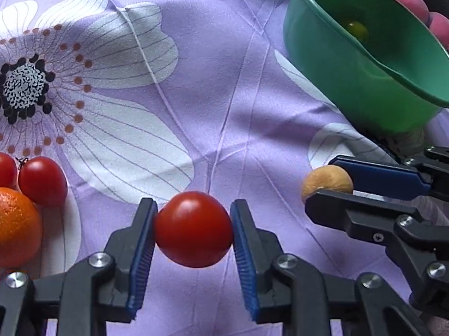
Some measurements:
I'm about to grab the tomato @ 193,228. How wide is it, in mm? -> about 31 mm
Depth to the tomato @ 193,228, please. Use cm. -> about 9.9 cm
